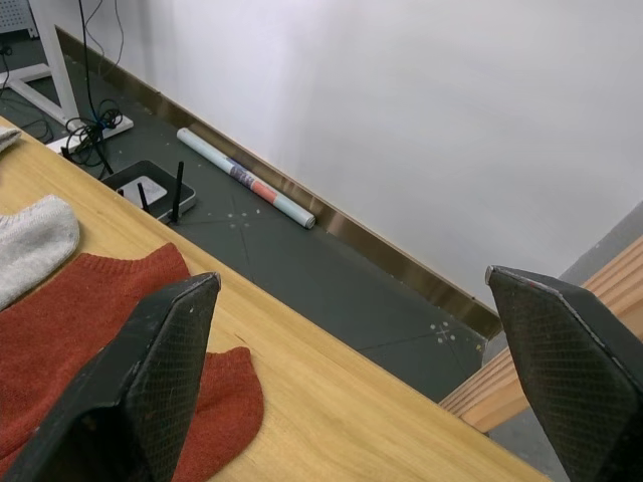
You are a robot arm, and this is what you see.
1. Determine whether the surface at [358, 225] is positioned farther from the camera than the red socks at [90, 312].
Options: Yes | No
Yes
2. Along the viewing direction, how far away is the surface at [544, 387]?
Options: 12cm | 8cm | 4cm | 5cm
8cm
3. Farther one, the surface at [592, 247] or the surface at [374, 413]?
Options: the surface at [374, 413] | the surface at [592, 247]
the surface at [592, 247]
